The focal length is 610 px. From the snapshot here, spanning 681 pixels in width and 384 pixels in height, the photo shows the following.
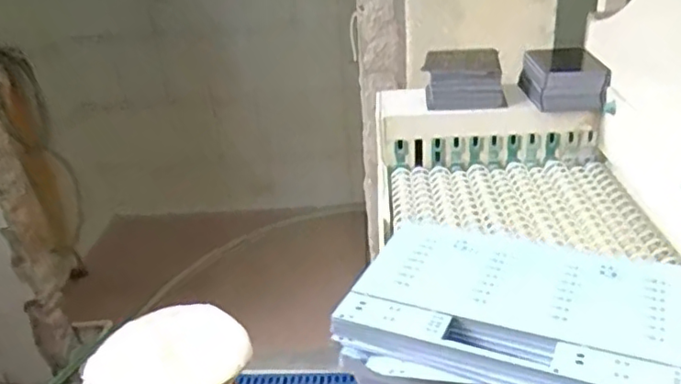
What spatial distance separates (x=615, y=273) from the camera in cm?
32.1

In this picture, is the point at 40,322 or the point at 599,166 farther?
the point at 40,322

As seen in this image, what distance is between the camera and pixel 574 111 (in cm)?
111.1

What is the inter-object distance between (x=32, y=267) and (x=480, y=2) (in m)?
1.701

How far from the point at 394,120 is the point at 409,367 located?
894 mm

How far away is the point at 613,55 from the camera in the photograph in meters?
1.031

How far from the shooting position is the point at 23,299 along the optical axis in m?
2.095

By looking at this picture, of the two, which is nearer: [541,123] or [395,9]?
[541,123]

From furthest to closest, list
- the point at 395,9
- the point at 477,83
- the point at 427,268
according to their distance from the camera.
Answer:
the point at 395,9 > the point at 477,83 > the point at 427,268

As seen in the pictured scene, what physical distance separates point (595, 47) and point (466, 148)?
0.945 ft

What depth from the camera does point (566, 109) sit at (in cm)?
110.8

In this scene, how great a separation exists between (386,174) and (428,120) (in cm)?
12.8

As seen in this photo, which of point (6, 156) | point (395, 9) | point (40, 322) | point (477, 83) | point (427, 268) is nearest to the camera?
point (427, 268)

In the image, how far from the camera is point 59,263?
2609mm

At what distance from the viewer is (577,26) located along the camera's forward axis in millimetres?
1379

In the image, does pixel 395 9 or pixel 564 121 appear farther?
pixel 395 9

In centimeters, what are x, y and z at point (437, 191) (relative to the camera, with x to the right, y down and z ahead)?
(17.1, -0.1, 107.3)

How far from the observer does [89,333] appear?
238.2cm

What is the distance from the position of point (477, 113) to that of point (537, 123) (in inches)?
4.42

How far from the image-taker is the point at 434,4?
140.3 centimetres

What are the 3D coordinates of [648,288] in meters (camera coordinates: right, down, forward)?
(0.157, 0.049, 0.309)

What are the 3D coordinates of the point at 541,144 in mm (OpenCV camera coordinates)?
(379, -89, 1145)

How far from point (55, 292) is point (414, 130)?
1.614 m
